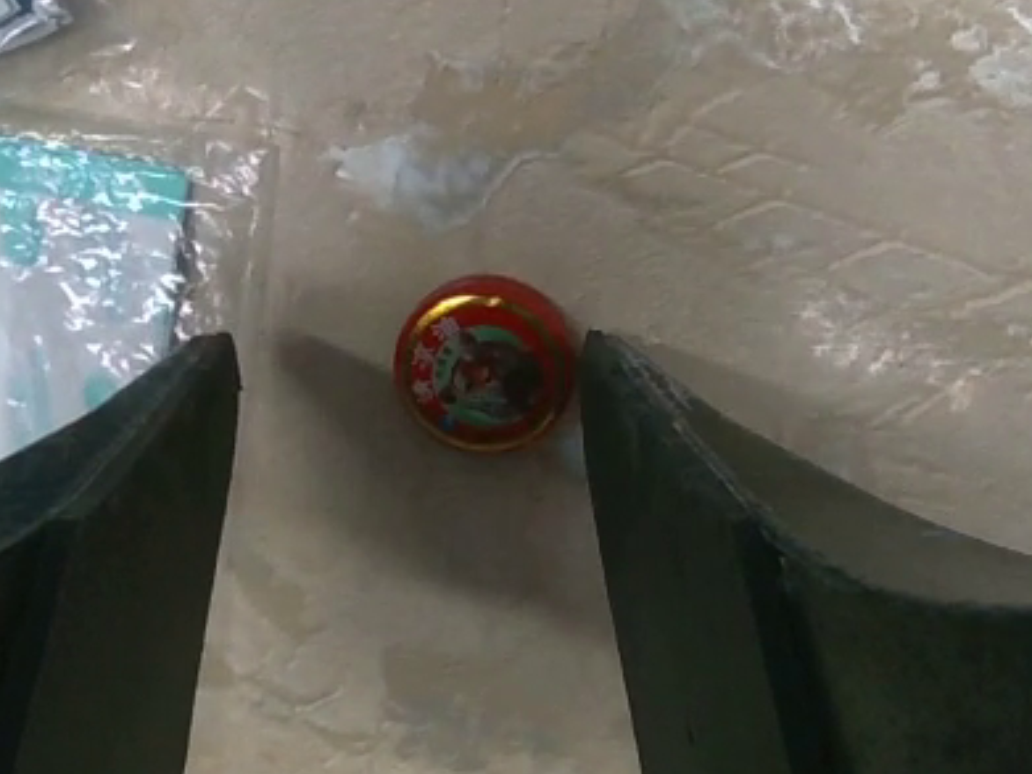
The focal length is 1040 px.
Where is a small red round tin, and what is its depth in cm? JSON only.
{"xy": [481, 363], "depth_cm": 14.8}
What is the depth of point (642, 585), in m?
0.111
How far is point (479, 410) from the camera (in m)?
0.150
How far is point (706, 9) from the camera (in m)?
0.138
